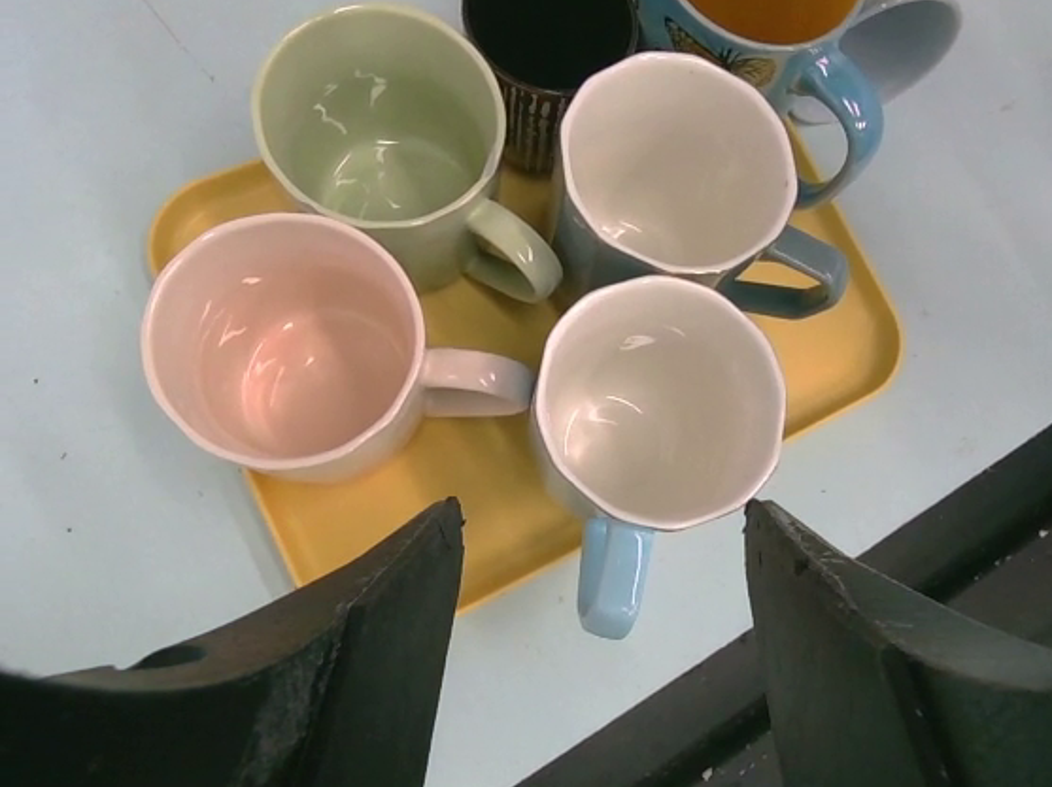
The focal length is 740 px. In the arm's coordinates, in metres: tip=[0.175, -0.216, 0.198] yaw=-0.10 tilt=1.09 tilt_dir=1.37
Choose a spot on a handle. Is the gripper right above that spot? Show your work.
Handle: at (614, 561)
Where the gripper would land: (530, 549)
Gap right in the image ≈ 0.020 m
Gap up in the image ≈ -0.008 m
Image right, in the arm's axes = (cos(yaw), sin(yaw)) = (cos(-0.10), sin(-0.10)) = (0.995, -0.100)
Image up, in the arm's axes = (-sin(yaw), cos(yaw)) = (0.100, 0.995)
Move = gap right * image right + gap up * image up = 0.020 * (0.995, -0.100) + (-0.008) * (0.100, 0.995) = (0.019, -0.010) m
New position = tip + move = (0.175, -0.216) + (0.019, -0.010) = (0.194, -0.226) m
Distance to move = sqrt(0.019^2 + (-0.010)^2) = 0.021 m
Lined up (within 0.02 m)? 0.021 >= 0.02, so no
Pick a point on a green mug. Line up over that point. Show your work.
Green mug: at (380, 119)
Where the gripper would land: (530, 549)
Gap right in the image ≈ -0.072 m
Gap up in the image ≈ 0.186 m
Image right, in the arm's axes = (cos(yaw), sin(yaw)) = (cos(-0.10), sin(-0.10)) = (0.995, -0.100)
Image up, in the arm's axes = (-sin(yaw), cos(yaw)) = (0.100, 0.995)
Move = gap right * image right + gap up * image up = -0.072 * (0.995, -0.100) + 0.186 * (0.100, 0.995) = (-0.053, 0.192) m
New position = tip + move = (0.175, -0.216) + (-0.053, 0.192) = (0.122, -0.024) m
Distance to move = sqrt((-0.053)^2 + 0.192^2) = 0.199 m
Lined up before moving (within 0.02 m)? 0.199 >= 0.02, so no
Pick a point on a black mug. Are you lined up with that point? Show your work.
Black mug: at (548, 25)
Where the gripper would land: (530, 549)
Gap right in the image ≈ -0.001 m
Gap up in the image ≈ 0.214 m
Image right, in the arm's axes = (cos(yaw), sin(yaw)) = (cos(-0.10), sin(-0.10)) = (0.995, -0.100)
Image up, in the arm's axes = (-sin(yaw), cos(yaw)) = (0.100, 0.995)
Move = gap right * image right + gap up * image up = -0.001 * (0.995, -0.100) + 0.214 * (0.100, 0.995) = (0.020, 0.213) m
New position = tip + move = (0.175, -0.216) + (0.020, 0.213) = (0.195, -0.003) m
Distance to move = sqrt(0.020^2 + 0.213^2) = 0.214 m
Lined up (within 0.02 m)? 0.214 >= 0.02, so no
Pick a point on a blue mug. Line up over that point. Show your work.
Blue mug: at (769, 25)
Where the gripper would land: (530, 549)
Gap right in the image ≈ 0.094 m
Gap up in the image ≈ 0.223 m
Image right, in the arm's axes = (cos(yaw), sin(yaw)) = (cos(-0.10), sin(-0.10)) = (0.995, -0.100)
Image up, in the arm's axes = (-sin(yaw), cos(yaw)) = (0.100, 0.995)
Move = gap right * image right + gap up * image up = 0.094 * (0.995, -0.100) + 0.223 * (0.100, 0.995) = (0.116, 0.212) m
New position = tip + move = (0.175, -0.216) + (0.116, 0.212) = (0.291, -0.004) m
Distance to move = sqrt(0.116^2 + 0.212^2) = 0.242 m
Lined up before moving (within 0.02 m)? 0.242 >= 0.02, so no
